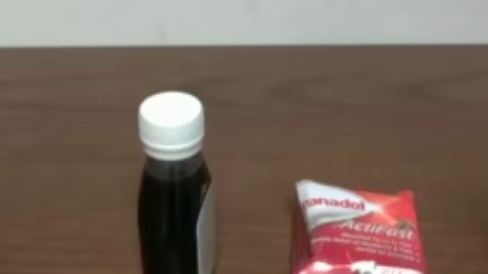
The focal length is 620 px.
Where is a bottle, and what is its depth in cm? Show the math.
Position in the image: (176, 229)
Endpoints: (139, 201), (212, 201)
Span in pixels = 212 - 139 = 73 px
Real span ~ 3.6 cm
Distance = focal length * real span / span in pixels = 620 * 3.6 / 73 = 30.6 cm
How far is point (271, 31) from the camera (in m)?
0.612
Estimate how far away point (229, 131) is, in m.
0.481
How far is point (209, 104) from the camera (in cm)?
51.7
